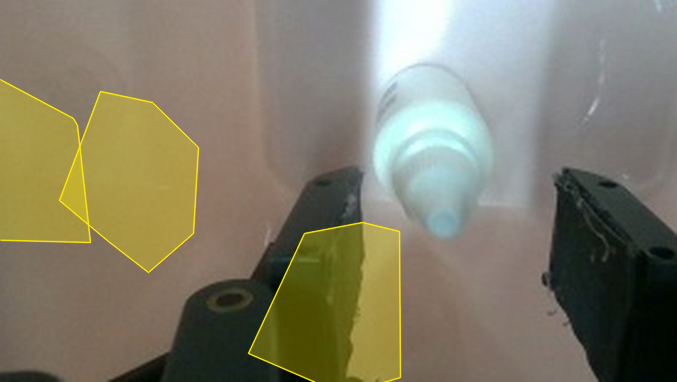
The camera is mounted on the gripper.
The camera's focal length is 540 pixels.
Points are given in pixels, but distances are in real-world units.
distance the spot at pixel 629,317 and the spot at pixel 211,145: about 153mm
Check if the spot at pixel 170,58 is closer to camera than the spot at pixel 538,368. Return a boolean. true
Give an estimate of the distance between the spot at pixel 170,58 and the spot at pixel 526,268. about 148mm
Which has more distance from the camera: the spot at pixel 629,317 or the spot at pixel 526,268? the spot at pixel 526,268
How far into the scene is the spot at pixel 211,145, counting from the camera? about 193mm
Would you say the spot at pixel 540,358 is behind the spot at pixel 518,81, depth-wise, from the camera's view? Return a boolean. true
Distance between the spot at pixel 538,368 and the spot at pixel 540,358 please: about 6mm
